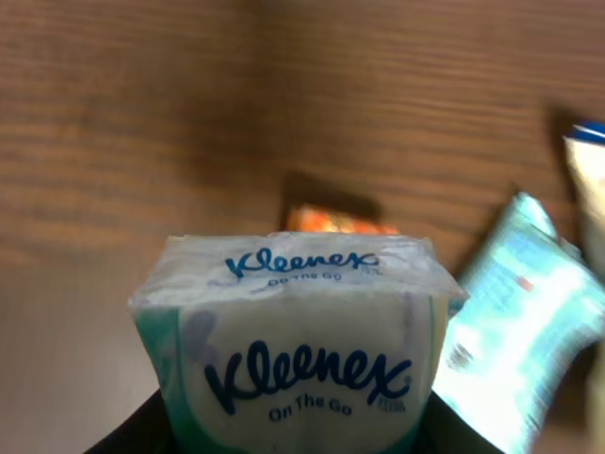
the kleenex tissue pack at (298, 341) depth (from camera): 56 millimeters
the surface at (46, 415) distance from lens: 196 millimeters
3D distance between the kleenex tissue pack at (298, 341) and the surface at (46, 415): 204 millimeters
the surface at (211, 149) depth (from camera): 217 millimeters
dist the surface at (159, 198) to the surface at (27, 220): 65 millimeters
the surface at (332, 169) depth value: 231 millimeters
